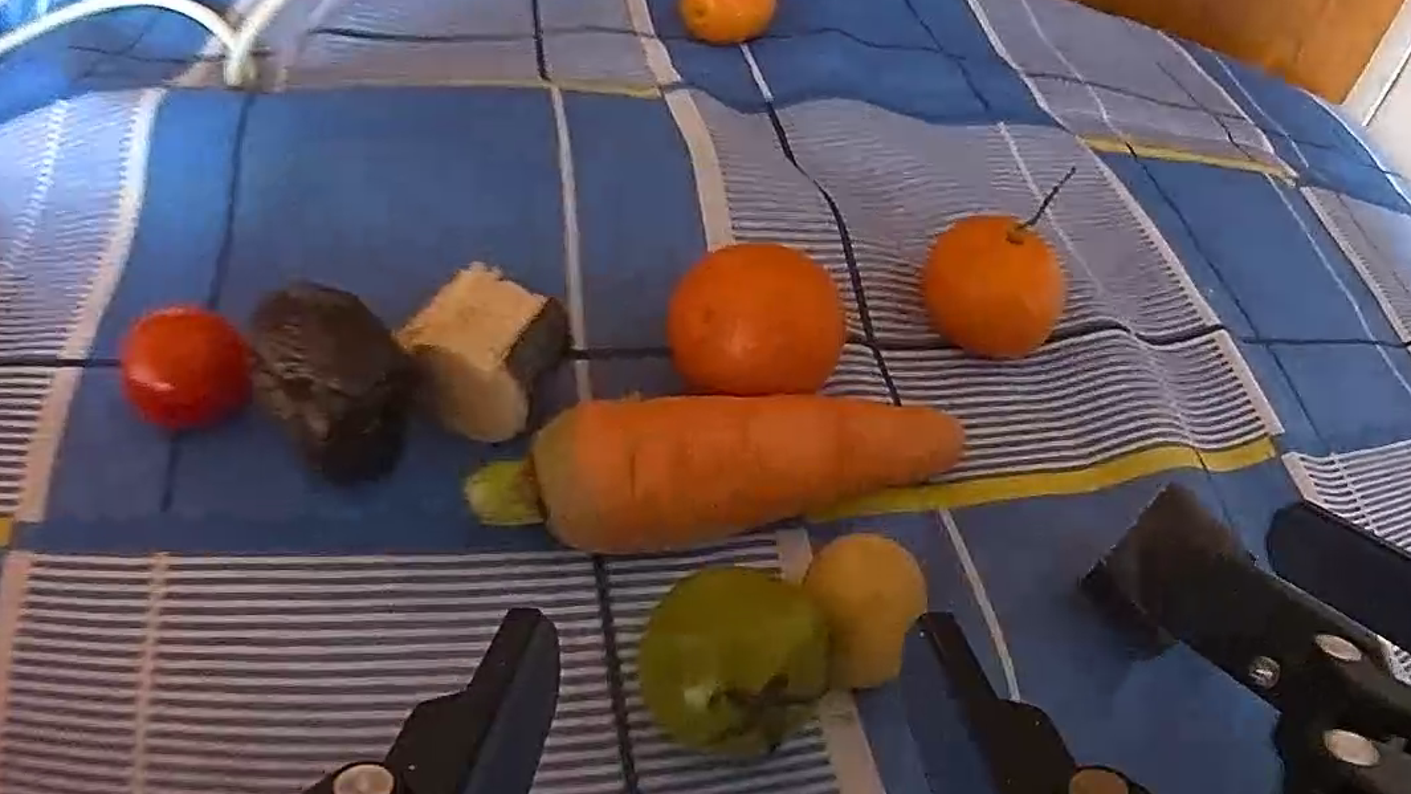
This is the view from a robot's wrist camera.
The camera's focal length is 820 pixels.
What would you say the width of the green fruit at (737,647) is?
3.0 cm
From this vantage point, how far off is the green fruit at (737,647)?
12.2 cm
Depth of the red fruit at (186,359) from the viewer?
14.1 cm
How distant is the red fruit at (186,359) from the tan round fruit at (869,587)?
14.3 cm
